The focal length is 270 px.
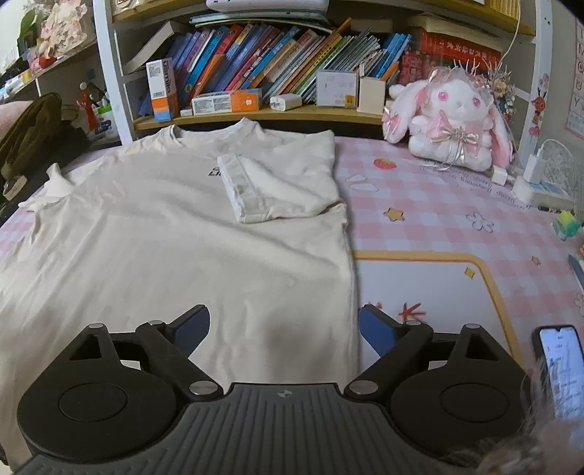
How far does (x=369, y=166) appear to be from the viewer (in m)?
0.387

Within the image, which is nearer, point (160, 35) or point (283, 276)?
point (283, 276)

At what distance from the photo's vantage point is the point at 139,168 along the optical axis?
0.425 meters

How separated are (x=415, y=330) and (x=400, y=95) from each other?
47.1 cm

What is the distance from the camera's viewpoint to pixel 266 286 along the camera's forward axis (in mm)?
226

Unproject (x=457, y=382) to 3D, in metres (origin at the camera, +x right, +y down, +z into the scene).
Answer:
(0.043, 0.034, 0.051)

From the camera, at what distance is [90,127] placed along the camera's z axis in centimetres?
55.6

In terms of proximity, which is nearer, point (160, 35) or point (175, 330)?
point (175, 330)

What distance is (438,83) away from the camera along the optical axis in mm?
340

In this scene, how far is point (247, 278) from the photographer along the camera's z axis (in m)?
0.233

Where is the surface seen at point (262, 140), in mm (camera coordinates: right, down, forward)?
(-36, -186, 466)

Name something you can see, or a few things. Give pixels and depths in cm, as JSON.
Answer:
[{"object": "T-shirt", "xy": [175, 249], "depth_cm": 26.4}]

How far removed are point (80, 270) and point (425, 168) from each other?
0.501m

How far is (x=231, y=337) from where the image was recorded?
19.2 cm

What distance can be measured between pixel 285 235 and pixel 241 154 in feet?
0.702

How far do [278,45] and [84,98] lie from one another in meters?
0.511

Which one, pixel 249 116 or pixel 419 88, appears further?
pixel 249 116

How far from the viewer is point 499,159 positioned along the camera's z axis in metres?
0.346
